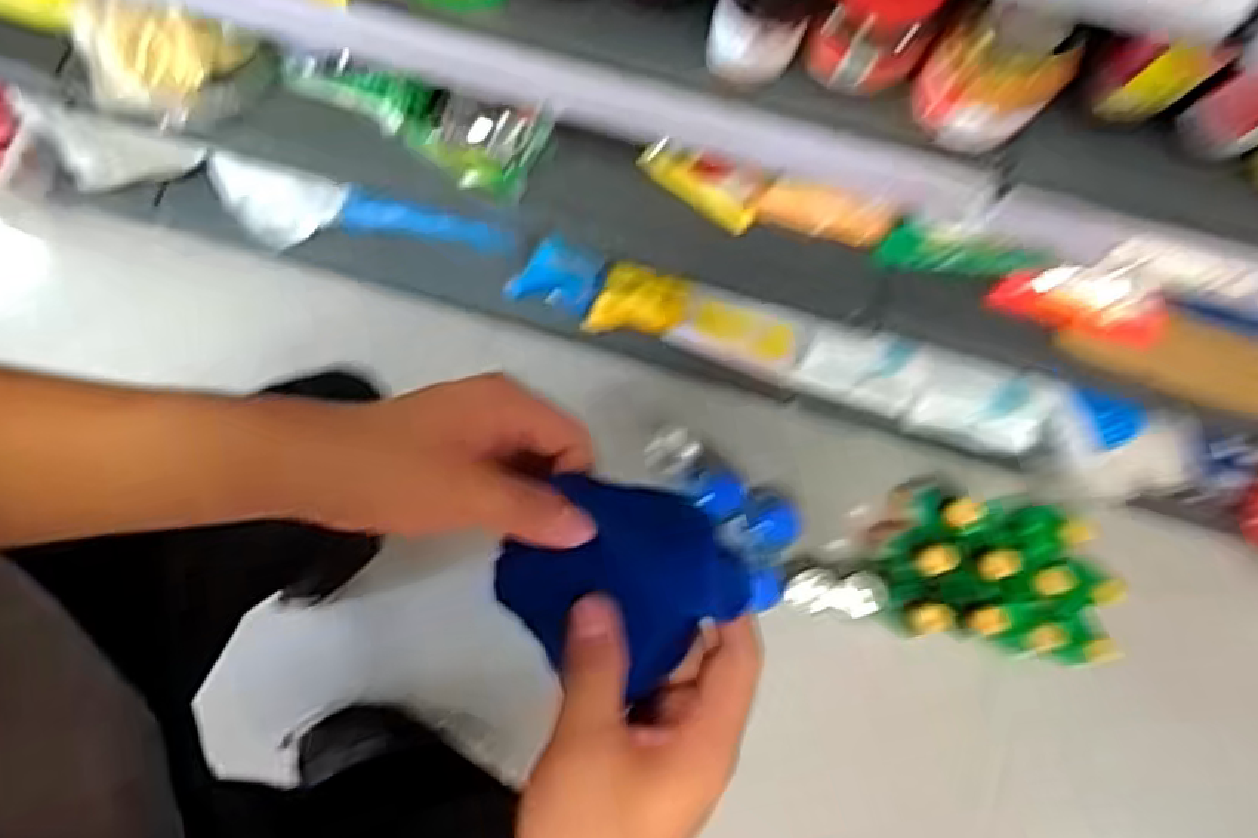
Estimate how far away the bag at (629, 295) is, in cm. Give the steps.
Edge pixels: (585, 312), (686, 312)
Real size: about 12.3 cm
Apparent size = 686 - 585 = 101 px
Focal length: about 930 px
Depth = focal length * real size / apparent size = 930 * 12.3 / 101 = 113.3 cm
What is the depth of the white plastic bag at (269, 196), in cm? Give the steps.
Edge pixels: (205, 163), (348, 200)
Real size: about 18.1 cm
Apparent size = sqrt((348 - 205)^2 + (200 - 163)^2) = 148 px
Depth = focal length * real size / apparent size = 930 * 18.1 / 148 = 113.7 cm
